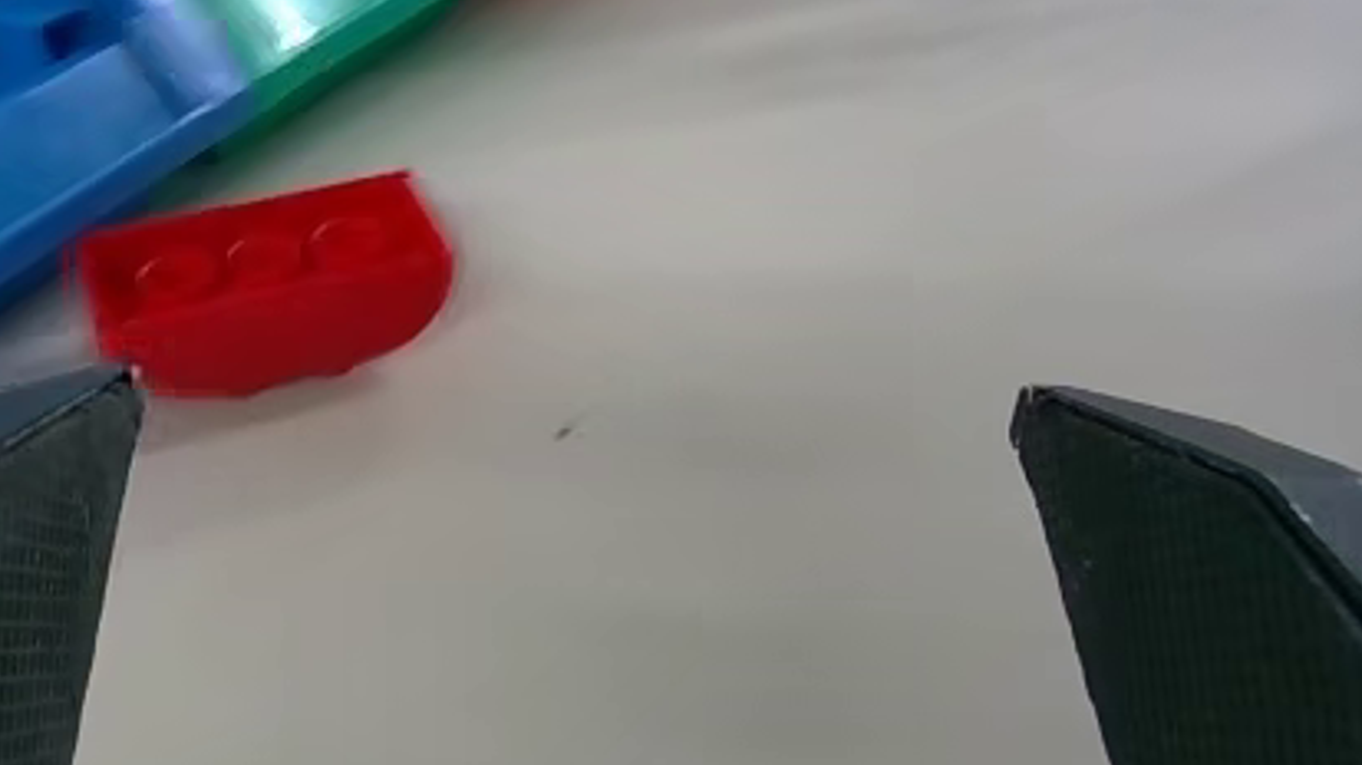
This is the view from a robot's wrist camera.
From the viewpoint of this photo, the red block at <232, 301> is 21.1 centimetres away.
